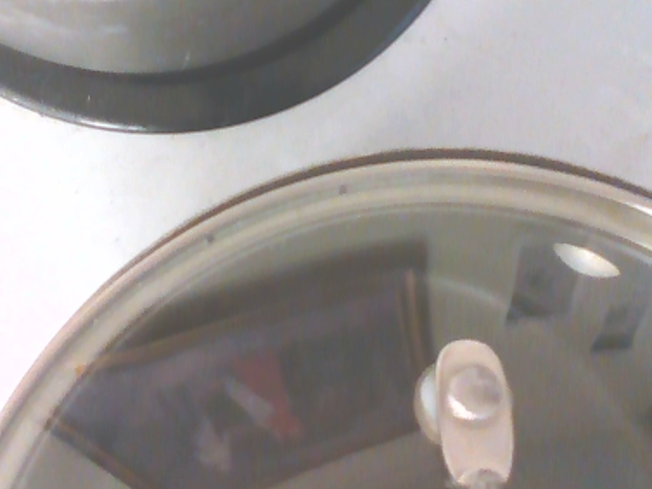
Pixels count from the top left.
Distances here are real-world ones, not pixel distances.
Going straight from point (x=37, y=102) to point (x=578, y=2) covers 15.1 centimetres.
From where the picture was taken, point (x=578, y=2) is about 29.3 centimetres away.
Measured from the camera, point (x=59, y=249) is 27.8 centimetres away.
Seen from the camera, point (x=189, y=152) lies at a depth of 28.1 centimetres.
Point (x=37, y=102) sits 27.5 centimetres from the camera.
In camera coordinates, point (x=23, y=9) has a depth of 20.2 centimetres.
